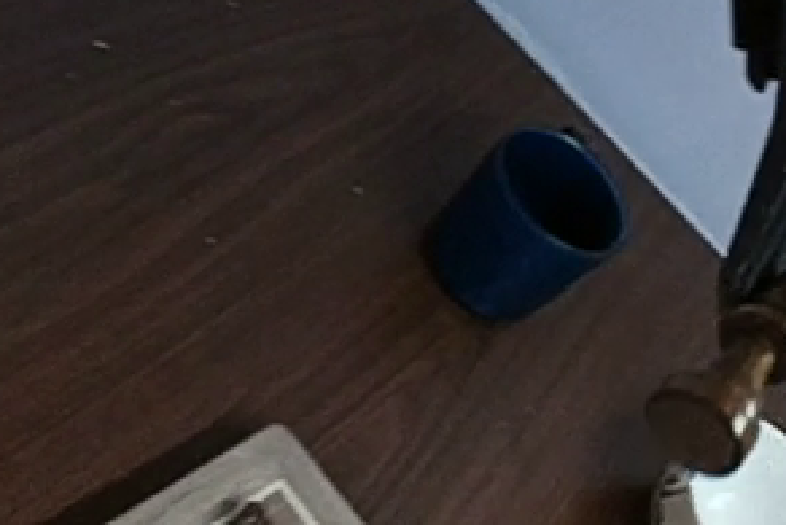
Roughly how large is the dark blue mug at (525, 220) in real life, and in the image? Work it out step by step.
Physical span: about 11.5 cm
Opposite edges: (443, 284), (599, 164)
Apparent span = sqrt((599 - 443)^2 + (284 - 164)^2) = 197 px
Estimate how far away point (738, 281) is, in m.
0.15
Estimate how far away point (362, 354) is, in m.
0.46
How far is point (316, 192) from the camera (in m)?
0.51
